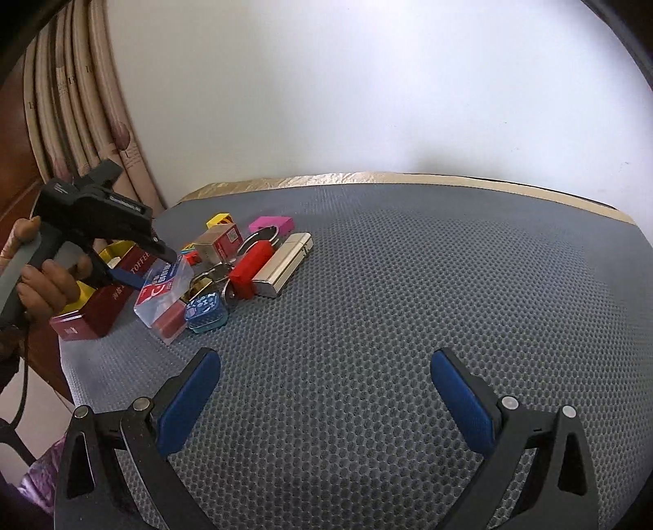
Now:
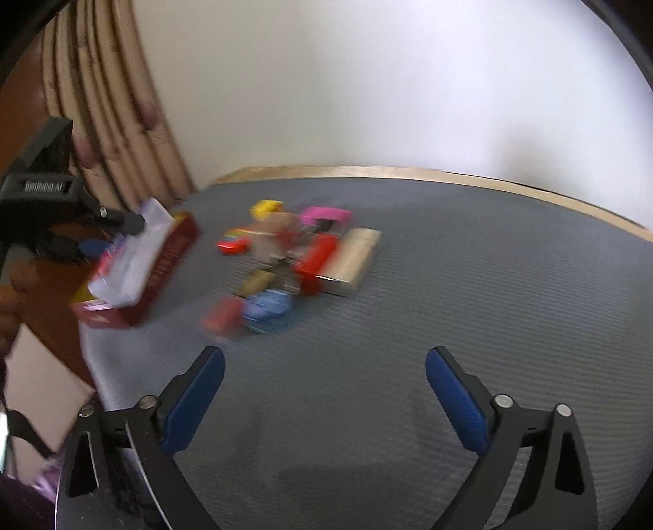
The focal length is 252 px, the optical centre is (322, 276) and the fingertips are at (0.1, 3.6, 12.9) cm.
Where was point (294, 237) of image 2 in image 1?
[236, 245]
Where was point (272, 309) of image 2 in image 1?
[209, 311]
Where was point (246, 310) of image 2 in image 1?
[188, 314]
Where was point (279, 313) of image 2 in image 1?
[214, 315]
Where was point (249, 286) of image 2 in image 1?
[193, 292]
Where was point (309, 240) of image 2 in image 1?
[248, 247]
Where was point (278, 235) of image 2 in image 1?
[222, 244]
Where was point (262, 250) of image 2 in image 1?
[208, 260]
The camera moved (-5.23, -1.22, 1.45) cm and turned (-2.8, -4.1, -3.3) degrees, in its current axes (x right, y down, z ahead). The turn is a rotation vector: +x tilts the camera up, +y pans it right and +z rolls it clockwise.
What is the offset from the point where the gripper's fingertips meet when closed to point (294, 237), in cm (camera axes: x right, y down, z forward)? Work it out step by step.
Match in image 1: (236, 245)
Lens distortion: too large to triangulate
Depth by eye ~ 29.4 cm
Right of the camera ~ -3.3 cm
Down from the camera ~ -4.7 cm
Offset = (right, down, depth) - fingertips = (-3.3, -4.7, 29.4) - (0.1, 3.6, 12.9) = (-3.4, -8.3, 16.5) cm
Between the fingers? no
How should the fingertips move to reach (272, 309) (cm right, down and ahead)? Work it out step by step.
Match in image 1: (209, 311)
Lens distortion: too large to triangulate
Depth by eye ~ 22.2 cm
Right of the camera = (x - centre x) * depth / focal length = (272 - 322) * 22.2 / 252 = -4.4 cm
Down from the camera = (y - centre y) * depth / focal length = (309 - 276) * 22.2 / 252 = 2.9 cm
Offset = (right, down, depth) - fingertips = (-4.4, 2.9, 22.2) - (0.1, 3.6, 12.9) = (-4.5, -0.7, 9.3) cm
Between the fingers? no
